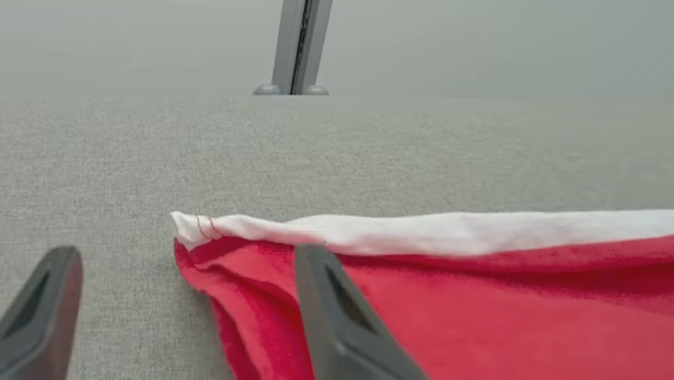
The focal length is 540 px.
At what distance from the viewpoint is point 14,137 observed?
31.2 centimetres

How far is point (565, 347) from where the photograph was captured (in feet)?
0.682

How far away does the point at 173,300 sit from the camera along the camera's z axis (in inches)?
8.63

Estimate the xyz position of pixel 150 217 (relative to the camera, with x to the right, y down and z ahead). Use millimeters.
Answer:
(-93, 14, 261)

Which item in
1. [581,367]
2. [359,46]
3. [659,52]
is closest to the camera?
[581,367]

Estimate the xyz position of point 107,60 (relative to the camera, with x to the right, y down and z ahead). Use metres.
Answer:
(-0.306, -0.176, 0.688)

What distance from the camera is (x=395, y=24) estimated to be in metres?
0.793

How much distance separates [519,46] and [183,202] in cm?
71.7

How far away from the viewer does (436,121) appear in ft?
1.426

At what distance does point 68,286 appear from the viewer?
8.5 centimetres

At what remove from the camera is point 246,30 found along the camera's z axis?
727 millimetres

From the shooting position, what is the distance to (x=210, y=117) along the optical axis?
38.3 cm

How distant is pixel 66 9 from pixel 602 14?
751 mm

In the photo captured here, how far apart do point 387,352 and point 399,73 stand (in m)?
0.789

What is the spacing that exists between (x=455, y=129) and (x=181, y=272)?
9.96 inches

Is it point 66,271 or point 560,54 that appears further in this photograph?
point 560,54

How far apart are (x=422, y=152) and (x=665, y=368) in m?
0.193

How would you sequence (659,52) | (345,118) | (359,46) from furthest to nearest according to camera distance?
(659,52), (359,46), (345,118)

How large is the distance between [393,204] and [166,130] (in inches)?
6.05

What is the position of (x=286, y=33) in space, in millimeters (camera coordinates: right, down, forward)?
(-70, -215, 751)

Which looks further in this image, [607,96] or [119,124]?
[607,96]

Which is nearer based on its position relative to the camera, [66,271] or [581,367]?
[66,271]

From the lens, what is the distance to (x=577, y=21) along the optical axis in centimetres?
87.5
